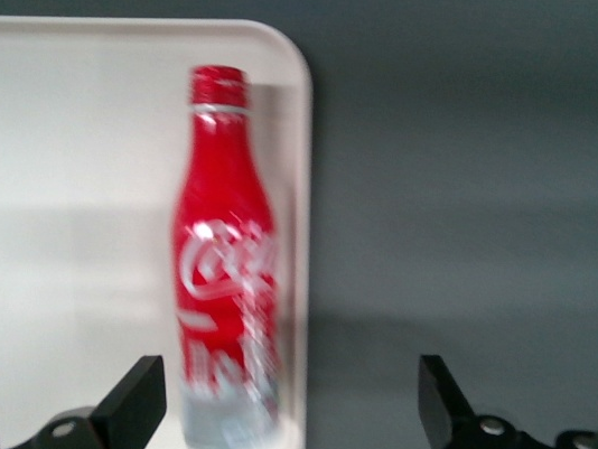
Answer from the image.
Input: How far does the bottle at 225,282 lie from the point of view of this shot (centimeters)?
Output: Maybe 20.3 cm.
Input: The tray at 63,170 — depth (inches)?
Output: About 9.9 in from the camera.
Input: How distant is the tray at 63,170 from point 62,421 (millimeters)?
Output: Estimated: 184 mm.
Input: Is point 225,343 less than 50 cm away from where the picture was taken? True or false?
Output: true
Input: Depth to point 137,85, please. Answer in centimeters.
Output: Approximately 24.3 cm.
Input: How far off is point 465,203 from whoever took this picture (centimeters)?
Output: Depth: 24.4 cm.
